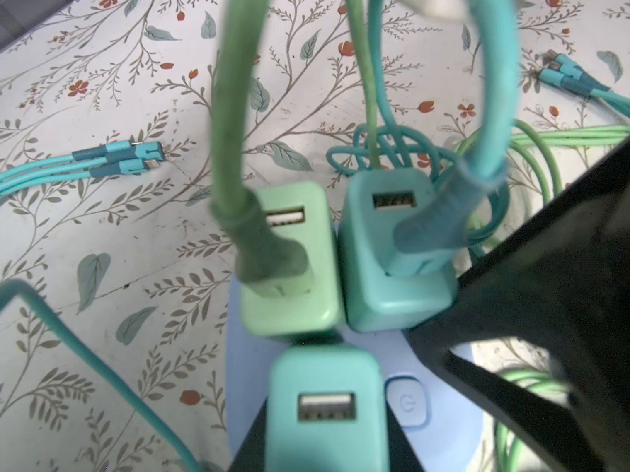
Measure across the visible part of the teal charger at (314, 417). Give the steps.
Real span ≈ 2.5 cm
Opposite edges: (267, 417), (386, 417)
Apparent span = 386 - 267 = 119 px
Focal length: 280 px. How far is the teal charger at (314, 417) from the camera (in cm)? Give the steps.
Depth = focal length * real span / apparent span = 280 * 2.5 / 119 = 5.9 cm
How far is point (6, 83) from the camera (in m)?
0.210
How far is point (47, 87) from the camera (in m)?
0.209
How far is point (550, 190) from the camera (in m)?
0.164
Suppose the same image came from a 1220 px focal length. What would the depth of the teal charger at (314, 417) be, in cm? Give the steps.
Depth = focal length * real span / apparent span = 1220 * 2.5 / 119 = 25.6 cm
